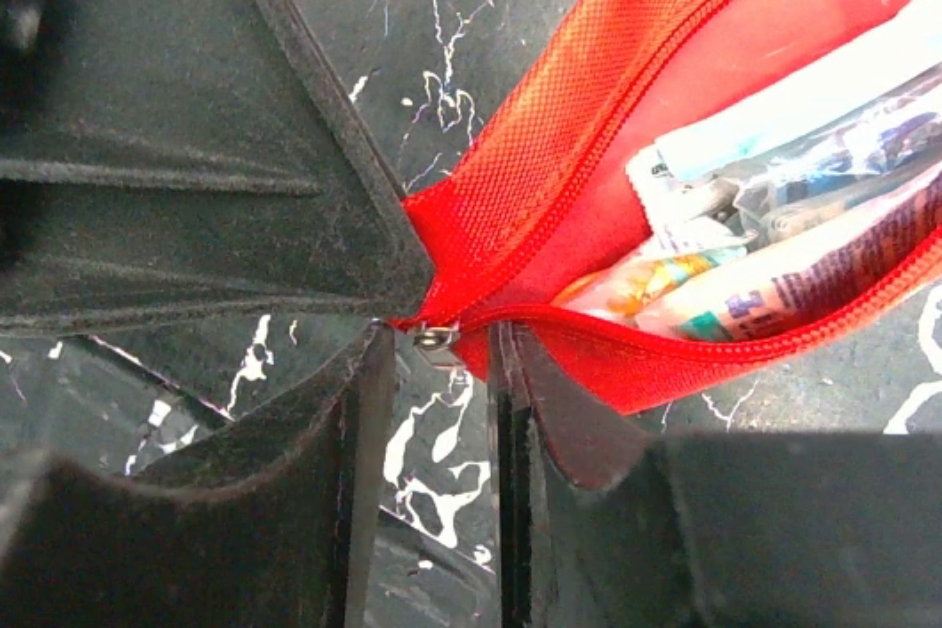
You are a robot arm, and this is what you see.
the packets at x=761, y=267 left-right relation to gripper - right
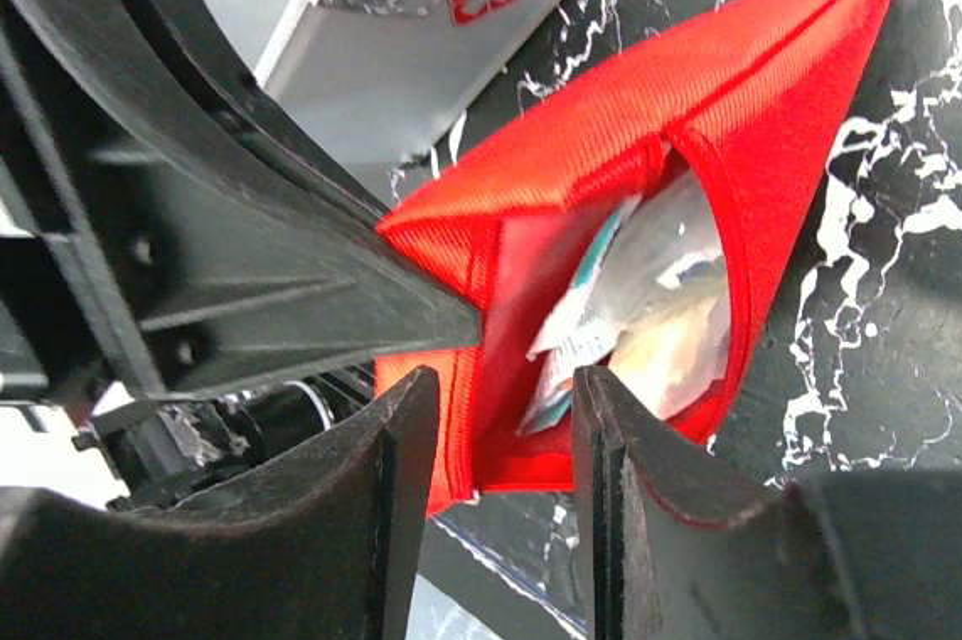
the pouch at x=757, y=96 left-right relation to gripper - right
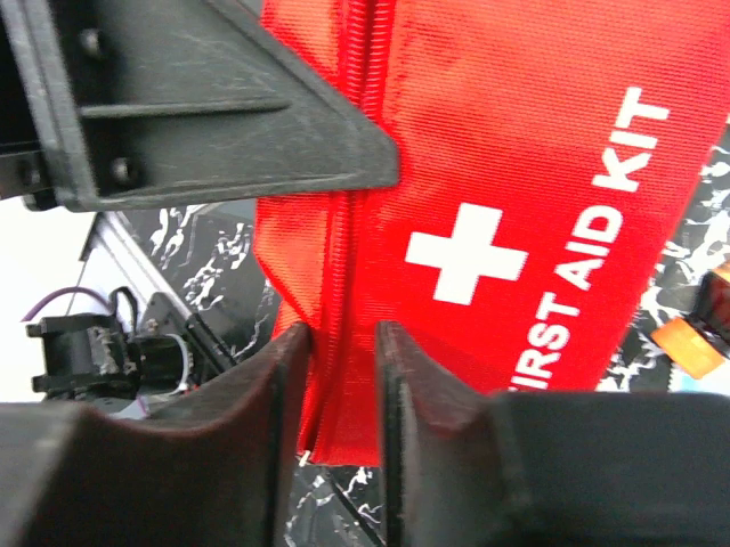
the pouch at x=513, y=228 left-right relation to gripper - right
